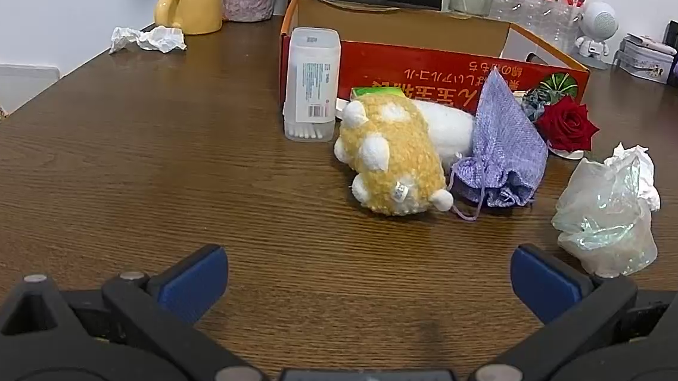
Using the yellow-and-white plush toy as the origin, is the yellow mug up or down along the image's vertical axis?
Up
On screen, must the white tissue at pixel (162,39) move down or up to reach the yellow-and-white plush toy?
Down
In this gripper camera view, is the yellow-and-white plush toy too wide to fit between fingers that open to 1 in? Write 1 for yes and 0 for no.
1
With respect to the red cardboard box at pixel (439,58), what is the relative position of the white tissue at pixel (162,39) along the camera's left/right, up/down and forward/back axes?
Left 14.0 in, up 2.4 in, forward 5.7 in
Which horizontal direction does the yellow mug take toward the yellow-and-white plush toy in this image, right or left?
Right
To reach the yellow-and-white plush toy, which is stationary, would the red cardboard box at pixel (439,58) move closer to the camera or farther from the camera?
Closer
